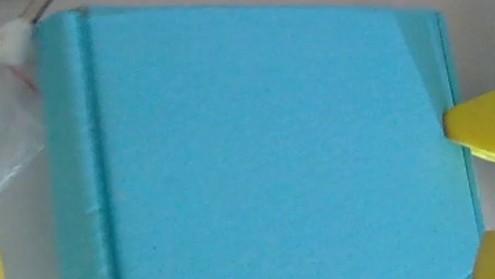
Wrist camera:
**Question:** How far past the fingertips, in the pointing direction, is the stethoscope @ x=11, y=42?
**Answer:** approximately 4.1 in

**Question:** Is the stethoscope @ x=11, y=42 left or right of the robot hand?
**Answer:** left

